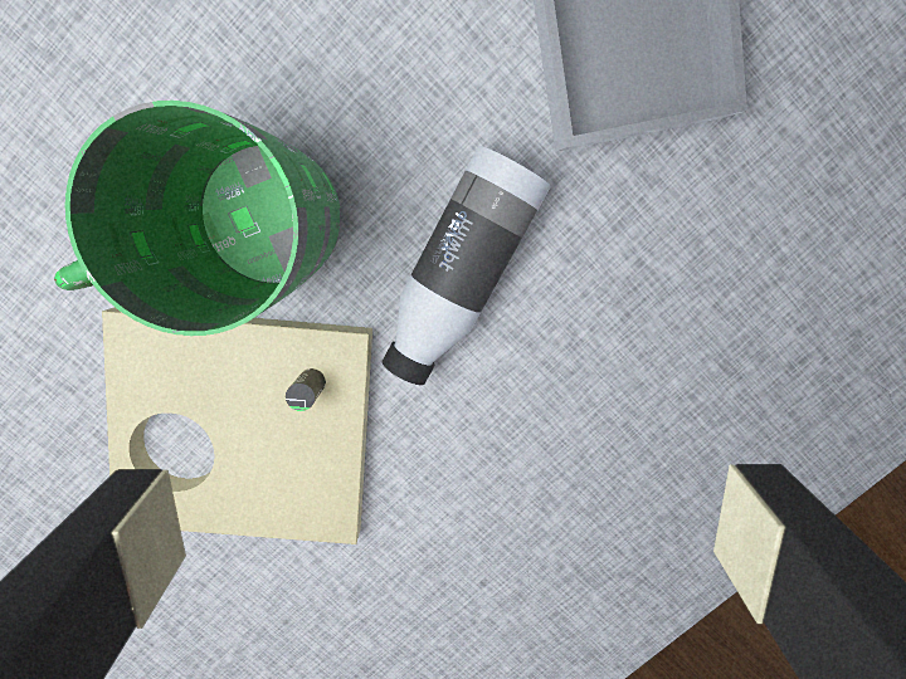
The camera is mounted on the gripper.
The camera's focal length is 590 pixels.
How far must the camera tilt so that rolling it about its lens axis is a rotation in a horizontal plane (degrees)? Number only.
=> 13
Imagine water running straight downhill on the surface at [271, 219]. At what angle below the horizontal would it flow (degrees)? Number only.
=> 0
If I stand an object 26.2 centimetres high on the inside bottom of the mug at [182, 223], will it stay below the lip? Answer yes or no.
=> No.
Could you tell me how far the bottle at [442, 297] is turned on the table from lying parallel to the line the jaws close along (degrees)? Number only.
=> 61
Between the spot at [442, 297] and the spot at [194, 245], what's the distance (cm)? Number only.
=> 14.9
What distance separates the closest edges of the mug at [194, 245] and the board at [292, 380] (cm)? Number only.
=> 2.1
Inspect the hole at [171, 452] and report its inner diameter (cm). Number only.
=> 5.5
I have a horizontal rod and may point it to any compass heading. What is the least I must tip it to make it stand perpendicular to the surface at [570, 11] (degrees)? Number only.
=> 90
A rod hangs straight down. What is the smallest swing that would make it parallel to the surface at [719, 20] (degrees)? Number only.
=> 0
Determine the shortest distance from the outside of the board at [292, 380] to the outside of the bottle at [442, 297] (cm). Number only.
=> 1.0
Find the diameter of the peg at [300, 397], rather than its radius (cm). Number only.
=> 1.7
